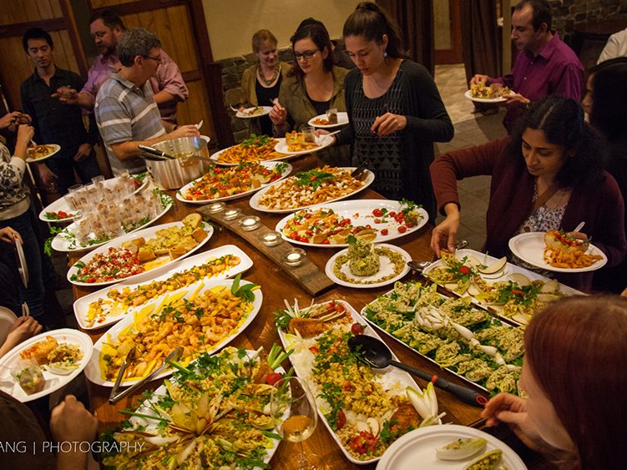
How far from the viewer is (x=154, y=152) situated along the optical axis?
3843 mm

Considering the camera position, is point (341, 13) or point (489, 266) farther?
point (341, 13)

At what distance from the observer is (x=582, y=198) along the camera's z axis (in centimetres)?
262

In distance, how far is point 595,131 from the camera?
2.62 metres

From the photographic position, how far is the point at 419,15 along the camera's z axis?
27.3 ft

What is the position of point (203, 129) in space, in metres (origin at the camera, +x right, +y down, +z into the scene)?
(-1.88, -1.80, 8.63)

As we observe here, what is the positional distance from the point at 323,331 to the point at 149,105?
9.59 ft

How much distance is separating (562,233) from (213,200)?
2272mm

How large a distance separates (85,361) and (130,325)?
12.6 inches

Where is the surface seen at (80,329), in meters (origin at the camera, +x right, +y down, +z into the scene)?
(-1.18, 0.48, 2.57)

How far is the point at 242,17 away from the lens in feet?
26.1

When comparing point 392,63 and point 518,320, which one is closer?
point 518,320

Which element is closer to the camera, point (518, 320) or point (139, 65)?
point (518, 320)

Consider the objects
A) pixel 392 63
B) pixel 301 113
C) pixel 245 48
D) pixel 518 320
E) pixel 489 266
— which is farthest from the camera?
pixel 245 48

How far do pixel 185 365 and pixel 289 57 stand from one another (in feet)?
23.2

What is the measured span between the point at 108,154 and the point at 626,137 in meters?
3.88

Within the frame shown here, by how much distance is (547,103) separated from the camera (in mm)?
2540

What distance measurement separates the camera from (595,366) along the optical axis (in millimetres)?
1028

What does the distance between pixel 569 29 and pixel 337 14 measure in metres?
4.27

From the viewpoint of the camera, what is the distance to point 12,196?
4.27 m

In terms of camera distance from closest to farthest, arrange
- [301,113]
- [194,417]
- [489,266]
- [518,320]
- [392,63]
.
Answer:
[194,417]
[518,320]
[489,266]
[392,63]
[301,113]

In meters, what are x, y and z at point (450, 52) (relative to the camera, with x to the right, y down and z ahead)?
(3.38, -4.51, 12.33)

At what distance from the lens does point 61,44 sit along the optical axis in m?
7.61
